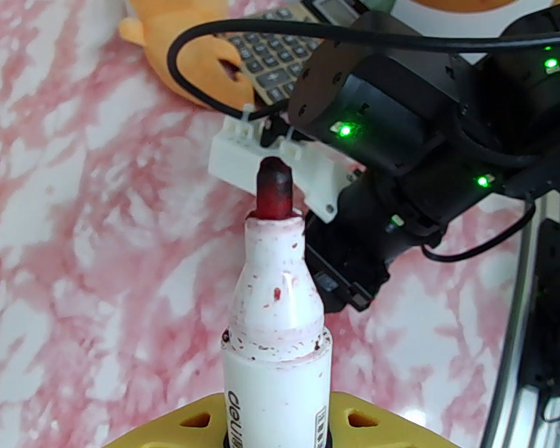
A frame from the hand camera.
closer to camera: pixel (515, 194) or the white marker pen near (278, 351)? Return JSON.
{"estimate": "white marker pen near (278, 351)"}
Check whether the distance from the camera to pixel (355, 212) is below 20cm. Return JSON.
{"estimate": false}
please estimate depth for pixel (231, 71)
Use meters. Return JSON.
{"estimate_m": 0.502}
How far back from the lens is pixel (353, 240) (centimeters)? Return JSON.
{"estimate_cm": 30.1}
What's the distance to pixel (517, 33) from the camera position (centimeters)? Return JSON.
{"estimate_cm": 20.7}
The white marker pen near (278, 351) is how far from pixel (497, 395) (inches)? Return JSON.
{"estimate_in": 15.9}
